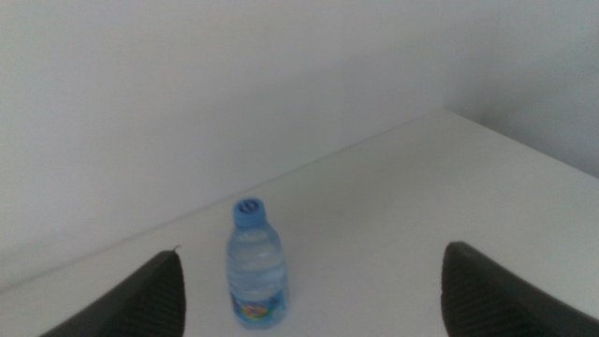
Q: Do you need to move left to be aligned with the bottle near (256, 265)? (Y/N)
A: Y
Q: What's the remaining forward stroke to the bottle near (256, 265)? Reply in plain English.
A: The remaining forward travel before the fingers are even with the bottle near (256, 265) is 10.3 in.
